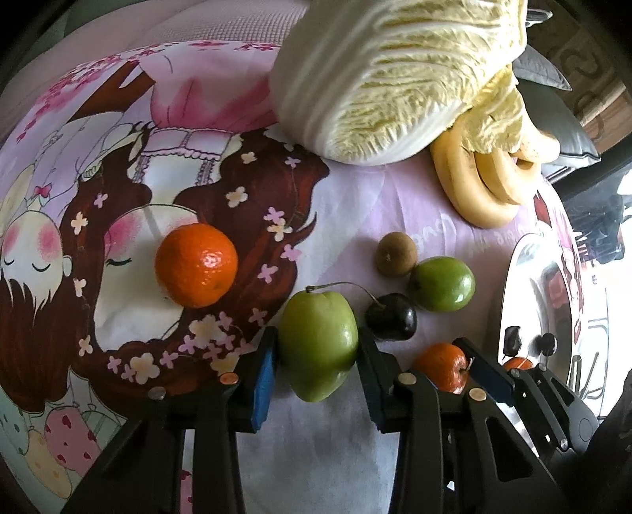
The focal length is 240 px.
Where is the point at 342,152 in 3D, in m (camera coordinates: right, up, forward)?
(0.017, 0.073, 0.135)

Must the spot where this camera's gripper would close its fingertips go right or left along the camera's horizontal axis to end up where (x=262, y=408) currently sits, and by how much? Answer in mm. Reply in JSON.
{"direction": "left", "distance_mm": 19}

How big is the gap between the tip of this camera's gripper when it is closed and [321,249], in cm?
4.9

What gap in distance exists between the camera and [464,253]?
174mm

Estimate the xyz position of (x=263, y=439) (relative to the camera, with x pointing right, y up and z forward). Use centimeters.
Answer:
(-2.8, -9.1, 10.6)

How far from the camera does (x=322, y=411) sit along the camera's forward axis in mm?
119

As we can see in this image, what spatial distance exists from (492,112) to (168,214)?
18.7cm

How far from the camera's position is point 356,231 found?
14.8cm

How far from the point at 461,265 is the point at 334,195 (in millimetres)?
94

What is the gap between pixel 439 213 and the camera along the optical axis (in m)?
0.170

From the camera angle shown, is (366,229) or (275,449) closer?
(275,449)

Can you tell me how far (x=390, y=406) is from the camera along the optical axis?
6.9 cm

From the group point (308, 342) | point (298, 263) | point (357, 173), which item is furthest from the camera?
point (357, 173)

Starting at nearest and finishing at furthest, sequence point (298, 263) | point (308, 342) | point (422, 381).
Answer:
point (422, 381)
point (308, 342)
point (298, 263)

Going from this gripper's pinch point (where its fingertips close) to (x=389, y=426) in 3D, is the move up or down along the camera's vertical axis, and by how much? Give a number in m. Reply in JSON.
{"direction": "down", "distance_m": 0.017}

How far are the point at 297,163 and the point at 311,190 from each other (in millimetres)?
23

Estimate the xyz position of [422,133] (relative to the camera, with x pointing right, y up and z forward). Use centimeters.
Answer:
(5.8, 7.4, 10.6)

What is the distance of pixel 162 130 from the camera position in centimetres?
12.5

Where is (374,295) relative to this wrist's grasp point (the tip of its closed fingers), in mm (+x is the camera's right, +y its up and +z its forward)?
(36, 20, 11)

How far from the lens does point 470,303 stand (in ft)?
0.537

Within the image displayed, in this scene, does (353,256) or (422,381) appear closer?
(422,381)

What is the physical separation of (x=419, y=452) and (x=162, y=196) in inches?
6.59

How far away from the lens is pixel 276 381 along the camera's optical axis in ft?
0.385

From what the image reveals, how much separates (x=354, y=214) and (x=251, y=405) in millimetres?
123

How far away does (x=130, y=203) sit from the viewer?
0.112 m

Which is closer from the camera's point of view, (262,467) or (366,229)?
(262,467)

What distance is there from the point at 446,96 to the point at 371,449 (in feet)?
0.642
